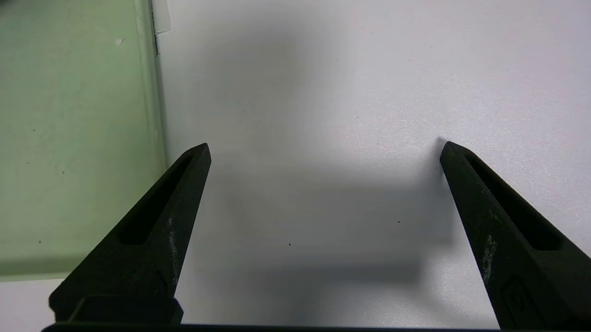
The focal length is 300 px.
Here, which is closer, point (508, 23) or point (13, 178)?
point (508, 23)

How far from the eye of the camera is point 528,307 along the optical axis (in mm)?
73

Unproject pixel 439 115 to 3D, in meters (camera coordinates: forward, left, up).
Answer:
(0.127, -0.060, 0.023)

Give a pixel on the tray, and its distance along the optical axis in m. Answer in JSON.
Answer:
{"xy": [69, 138], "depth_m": 0.148}

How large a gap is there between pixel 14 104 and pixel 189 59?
0.10 m

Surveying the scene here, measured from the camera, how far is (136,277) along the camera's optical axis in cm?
6.7

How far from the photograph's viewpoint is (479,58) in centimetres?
12.5

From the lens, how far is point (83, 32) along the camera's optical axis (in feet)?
0.48

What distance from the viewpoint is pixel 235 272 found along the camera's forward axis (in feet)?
0.46

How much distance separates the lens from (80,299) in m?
0.06

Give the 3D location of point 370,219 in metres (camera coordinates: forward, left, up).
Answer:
(0.131, -0.032, -0.022)

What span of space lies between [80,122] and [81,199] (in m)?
0.04

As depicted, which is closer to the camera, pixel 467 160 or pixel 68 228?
pixel 467 160

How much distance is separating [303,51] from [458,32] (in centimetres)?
6.6

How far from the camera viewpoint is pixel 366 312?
0.428 feet

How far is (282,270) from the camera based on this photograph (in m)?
0.14

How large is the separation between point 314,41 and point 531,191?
0.11m
